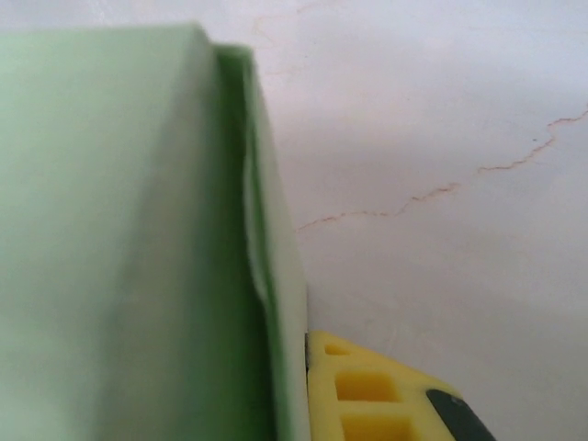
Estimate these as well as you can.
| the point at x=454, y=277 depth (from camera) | 12 centimeters |
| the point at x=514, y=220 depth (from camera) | 13 centimeters |
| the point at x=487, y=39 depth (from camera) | 16 centimeters |
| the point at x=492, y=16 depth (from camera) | 16 centimeters |
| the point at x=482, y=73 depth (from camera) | 15 centimeters |
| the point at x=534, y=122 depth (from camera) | 14 centimeters |
